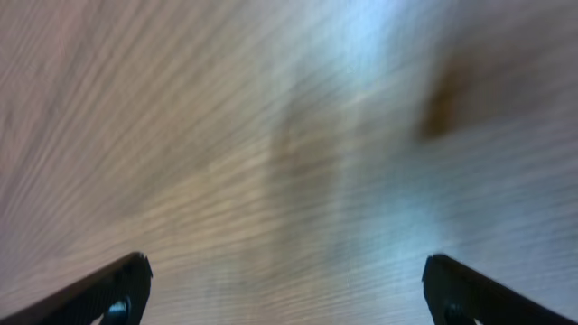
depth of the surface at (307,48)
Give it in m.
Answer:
Around 0.133 meters.
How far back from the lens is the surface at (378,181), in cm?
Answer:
Around 14.2 centimeters.
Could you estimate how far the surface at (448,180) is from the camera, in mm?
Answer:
Around 130 millimeters.
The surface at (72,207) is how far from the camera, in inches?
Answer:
Around 9.7 inches.
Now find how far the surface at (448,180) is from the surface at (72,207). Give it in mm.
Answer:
Around 282 millimeters.
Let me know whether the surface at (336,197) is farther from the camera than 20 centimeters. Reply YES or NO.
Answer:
NO.
